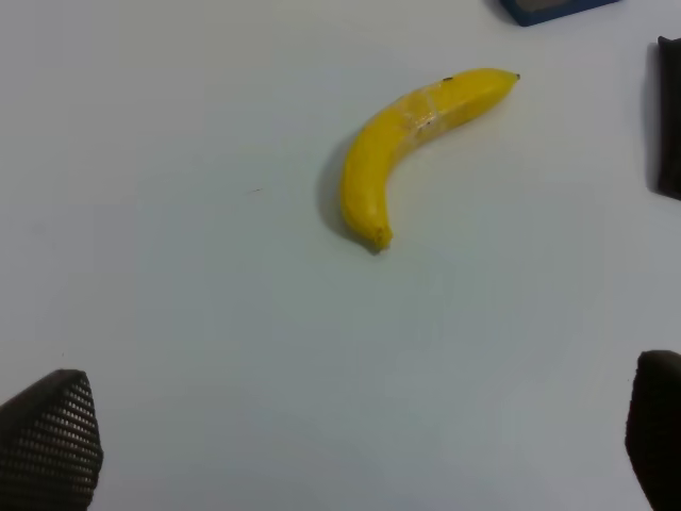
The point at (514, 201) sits 17.7 in from the camera.
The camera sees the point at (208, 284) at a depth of 16.2 in.
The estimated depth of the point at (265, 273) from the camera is 16.4 in.
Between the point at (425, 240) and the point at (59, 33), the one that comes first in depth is the point at (425, 240).
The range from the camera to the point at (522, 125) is 19.2 in.
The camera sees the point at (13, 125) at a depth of 19.2 in.
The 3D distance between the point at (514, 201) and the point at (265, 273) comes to 7.0 in.
